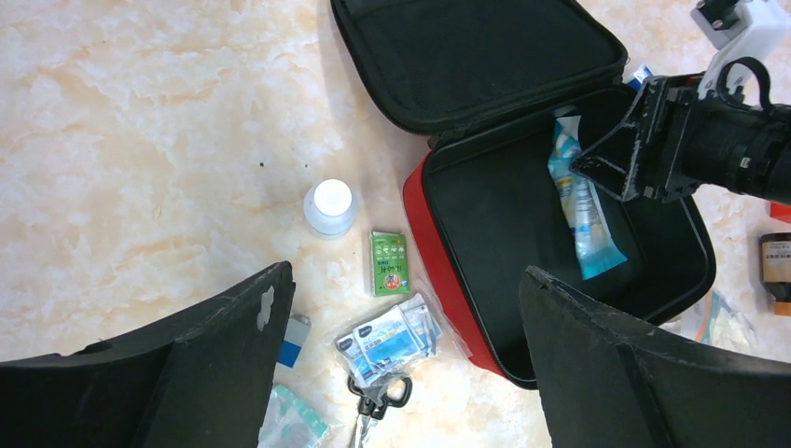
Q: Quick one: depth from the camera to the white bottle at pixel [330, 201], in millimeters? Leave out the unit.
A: 307
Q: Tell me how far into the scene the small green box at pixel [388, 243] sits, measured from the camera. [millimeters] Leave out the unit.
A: 393
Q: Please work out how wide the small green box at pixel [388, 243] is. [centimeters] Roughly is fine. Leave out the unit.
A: 3
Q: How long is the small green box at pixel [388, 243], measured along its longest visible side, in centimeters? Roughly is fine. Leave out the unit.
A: 6
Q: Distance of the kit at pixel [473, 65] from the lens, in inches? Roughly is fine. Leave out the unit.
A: 15
